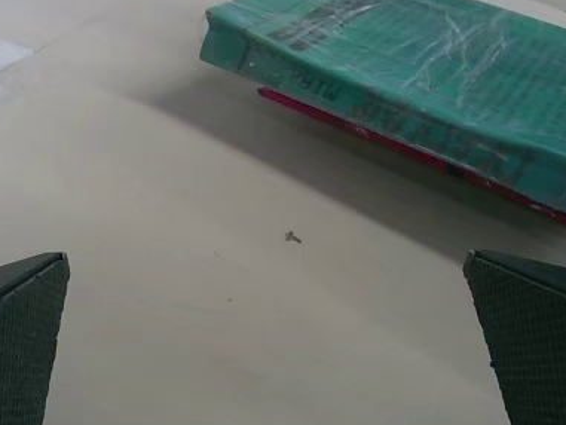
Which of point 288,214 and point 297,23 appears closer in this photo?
point 288,214

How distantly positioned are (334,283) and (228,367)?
6.0 centimetres

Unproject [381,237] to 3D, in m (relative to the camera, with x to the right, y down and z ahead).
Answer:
(0.041, 0.011, 0.255)

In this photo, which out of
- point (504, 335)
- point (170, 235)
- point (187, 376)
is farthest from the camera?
point (170, 235)

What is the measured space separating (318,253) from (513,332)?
0.148 metres

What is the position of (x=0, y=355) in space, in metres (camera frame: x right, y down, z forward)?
(-0.035, 0.018, 0.068)

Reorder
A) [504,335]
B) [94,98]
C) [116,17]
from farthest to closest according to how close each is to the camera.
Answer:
[116,17] > [94,98] > [504,335]

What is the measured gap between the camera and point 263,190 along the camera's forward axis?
0.264 m

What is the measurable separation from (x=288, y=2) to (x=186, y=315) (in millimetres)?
218

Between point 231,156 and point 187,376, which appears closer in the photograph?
point 187,376

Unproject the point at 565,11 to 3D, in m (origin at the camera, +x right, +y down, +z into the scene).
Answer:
(0.270, -0.194, 0.599)

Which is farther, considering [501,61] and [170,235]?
[501,61]

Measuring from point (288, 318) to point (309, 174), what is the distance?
0.093 metres

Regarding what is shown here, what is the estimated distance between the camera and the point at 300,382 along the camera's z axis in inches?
7.40

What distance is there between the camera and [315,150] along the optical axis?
0.988 ft

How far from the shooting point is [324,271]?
9.10 inches

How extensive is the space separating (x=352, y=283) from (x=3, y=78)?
213 millimetres

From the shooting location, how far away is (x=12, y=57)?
1.041 ft

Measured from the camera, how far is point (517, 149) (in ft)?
0.837

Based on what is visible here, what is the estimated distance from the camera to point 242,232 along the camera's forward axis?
23.9 centimetres

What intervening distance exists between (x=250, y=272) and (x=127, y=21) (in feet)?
0.776

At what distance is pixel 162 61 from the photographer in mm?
345

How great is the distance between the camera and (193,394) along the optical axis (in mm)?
175
